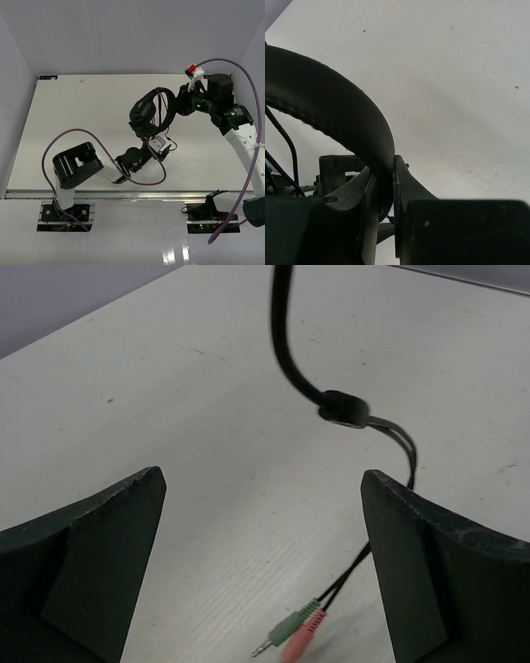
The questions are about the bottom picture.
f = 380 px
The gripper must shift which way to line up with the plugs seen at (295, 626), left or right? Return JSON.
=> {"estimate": "right"}
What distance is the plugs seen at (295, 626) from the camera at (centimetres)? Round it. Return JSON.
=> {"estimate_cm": 22}
